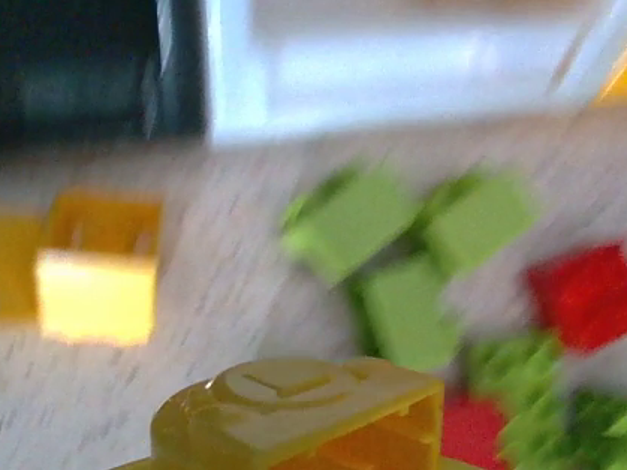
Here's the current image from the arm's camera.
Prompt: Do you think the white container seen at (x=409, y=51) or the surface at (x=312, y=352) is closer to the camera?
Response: white container seen at (x=409, y=51)

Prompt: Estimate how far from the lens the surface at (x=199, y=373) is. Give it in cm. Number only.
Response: 18.3

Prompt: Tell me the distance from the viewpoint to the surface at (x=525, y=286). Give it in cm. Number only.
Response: 21.2

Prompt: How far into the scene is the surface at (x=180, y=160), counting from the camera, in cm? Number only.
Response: 18.7

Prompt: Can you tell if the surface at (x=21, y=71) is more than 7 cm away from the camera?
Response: yes

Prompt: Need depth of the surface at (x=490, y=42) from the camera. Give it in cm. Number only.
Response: 16.7

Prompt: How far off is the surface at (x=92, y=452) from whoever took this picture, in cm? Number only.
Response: 17.4

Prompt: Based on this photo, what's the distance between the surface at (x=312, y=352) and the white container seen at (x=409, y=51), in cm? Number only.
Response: 9.7

